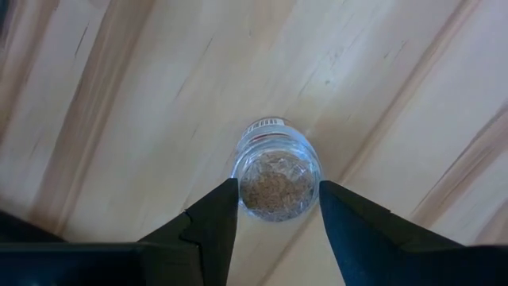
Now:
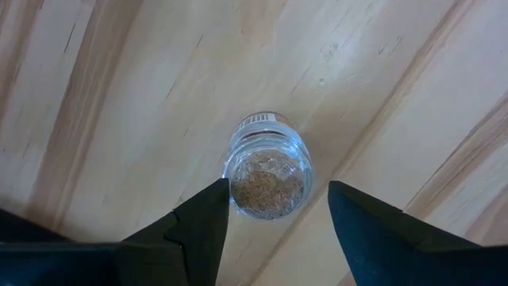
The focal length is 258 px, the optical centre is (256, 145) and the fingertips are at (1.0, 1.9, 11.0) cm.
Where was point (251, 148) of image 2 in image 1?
[260, 150]
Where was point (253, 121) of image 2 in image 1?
[261, 125]
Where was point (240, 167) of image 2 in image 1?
[250, 167]
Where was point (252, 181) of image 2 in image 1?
[262, 182]
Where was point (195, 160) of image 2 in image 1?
[203, 161]
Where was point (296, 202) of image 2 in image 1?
[305, 204]
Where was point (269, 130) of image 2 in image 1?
[278, 133]
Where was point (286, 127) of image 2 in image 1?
[294, 130]
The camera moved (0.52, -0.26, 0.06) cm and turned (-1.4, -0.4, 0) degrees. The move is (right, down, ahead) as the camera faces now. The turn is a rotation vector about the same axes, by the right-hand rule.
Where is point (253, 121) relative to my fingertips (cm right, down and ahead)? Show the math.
Match in image 1: (261, 125)
Lens distortion: small
With the camera's turn undone = (261, 125) rotated by (1.4, 0.4, 0) degrees = (263, 119)
Parallax in x = 263 - 253 = 10 px
Pixels from centre = 263 - 256 = 7 px
Depth = (focal length * move right - pixels from centre * move ahead) / parallax = (258 * 0.52 - 7 * 0.06) / 10 = (134.16 - 0.42) / 10 = 133.74 / 10 = 13.4 cm
Right of the camera = (x - centre x) * depth / focal length = (253 - 256) * 13.4 / 258 = -0.2 cm
Down from the camera = (y - centre y) * depth / focal length = (121 - 145) * 13.4 / 258 = -1.2 cm
From the fingertips = (right, down, depth) - fingertips = (-0.2, -1.2, 13.4) - (1.0, 1.9, 11.0) = (-1.2, -3.1, 2.4) cm
Between the fingers? no
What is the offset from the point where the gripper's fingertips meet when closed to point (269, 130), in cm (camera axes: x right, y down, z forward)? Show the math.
Match in image 1: (278, 133)
Lens distortion: small
With the camera's turn undone = (278, 133) rotated by (1.4, 0.4, 0) degrees = (280, 127)
Parallax in x = 280 - 269 = 11 px
Pixels from centre = 280 - 256 = 24 px
Depth = (focal length * move right - pixels from centre * move ahead) / parallax = (258 * 0.52 - 24 * 0.06) / 11 = (134.16 - 1.44) / 11 = 132.72 / 11 = 12.1 cm
Right of the camera = (x - centre x) * depth / focal length = (269 - 256) * 12.1 / 258 = 0.6 cm
Down from the camera = (y - centre y) * depth / focal length = (130 - 145) * 12.1 / 258 = -0.7 cm
From the fingertips = (right, down, depth) - fingertips = (0.6, -0.7, 12.1) - (1.0, 1.9, 11.0) = (-0.4, -2.6, 1.1) cm
Between the fingers? no
